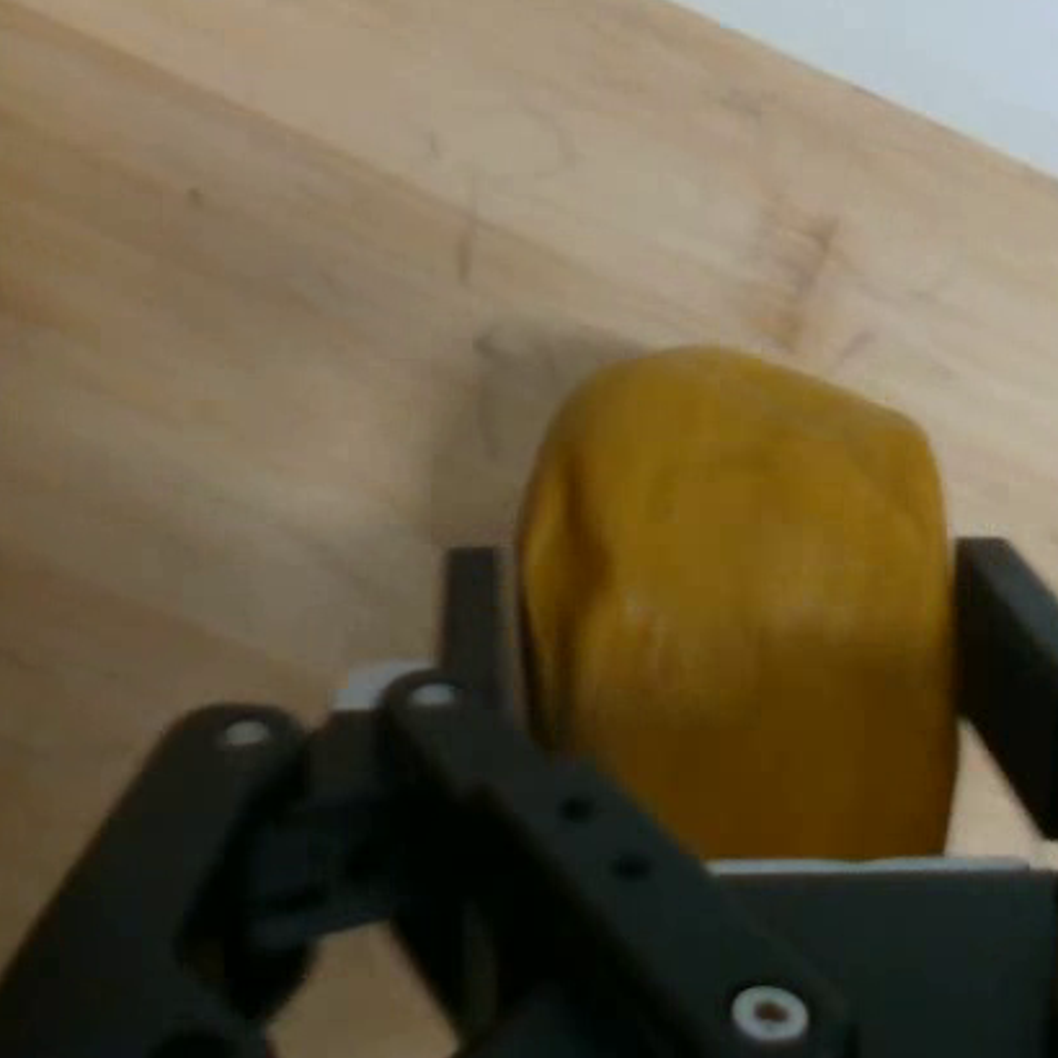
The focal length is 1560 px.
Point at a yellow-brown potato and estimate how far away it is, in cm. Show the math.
Location: (734, 538)
Edges: (527, 614), (947, 596)
Size in pixels = √((947 - 527)² + (614 - 596)²) = 420 px
True size ≈ 4.8 cm
Depth = focal length · true size / size in pixels = 1560 · 4.8 / 420 = 17.8 cm
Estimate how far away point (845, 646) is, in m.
0.176
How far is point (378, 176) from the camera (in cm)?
23.7
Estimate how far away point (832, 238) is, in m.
0.245
